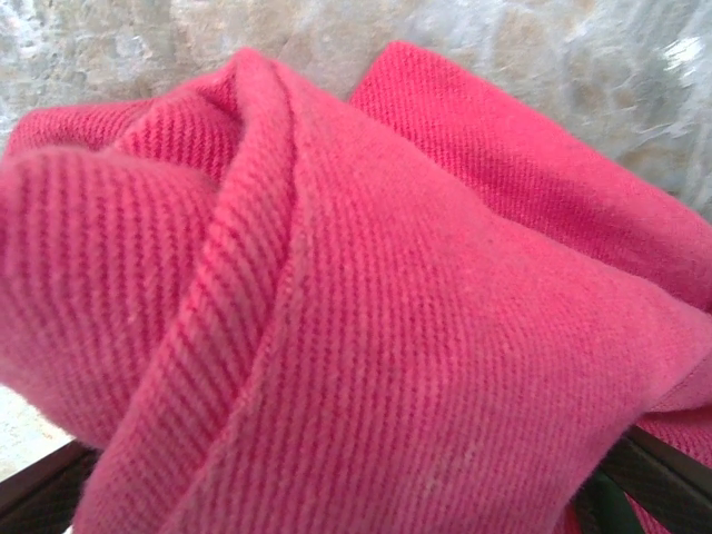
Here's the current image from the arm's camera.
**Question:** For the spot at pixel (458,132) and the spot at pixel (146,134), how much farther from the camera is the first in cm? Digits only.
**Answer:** 3.3

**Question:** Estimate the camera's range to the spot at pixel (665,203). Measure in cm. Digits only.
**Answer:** 10.7

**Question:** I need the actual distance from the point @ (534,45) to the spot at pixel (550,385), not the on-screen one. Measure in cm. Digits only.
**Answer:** 7.8

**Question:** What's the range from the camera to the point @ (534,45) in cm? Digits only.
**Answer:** 9.9

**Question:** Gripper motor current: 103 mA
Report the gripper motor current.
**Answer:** The gripper motor current is 103 mA.

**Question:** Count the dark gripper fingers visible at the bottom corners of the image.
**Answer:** Two

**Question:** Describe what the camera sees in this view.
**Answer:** A bunched-up piece of pinkish-red ribbed knit fabric fills most of the view, with folds and a seam running through it. Behind it is a pale, mottled grey and beige surface with a shiny spot near the top right. Dark gripper parts show at the lower left and lower right edges.

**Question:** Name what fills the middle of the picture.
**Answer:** Pinkish-red ribbed knit fabric

